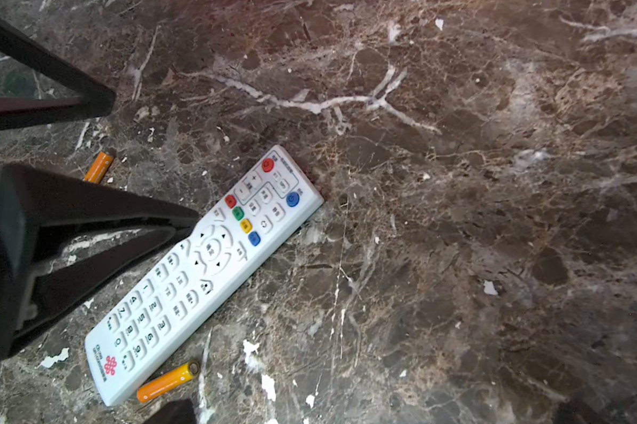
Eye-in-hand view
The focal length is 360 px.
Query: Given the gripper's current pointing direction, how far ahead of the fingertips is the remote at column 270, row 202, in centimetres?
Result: About 14.2 cm.
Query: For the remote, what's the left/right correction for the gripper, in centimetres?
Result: Left by 6.0 cm.
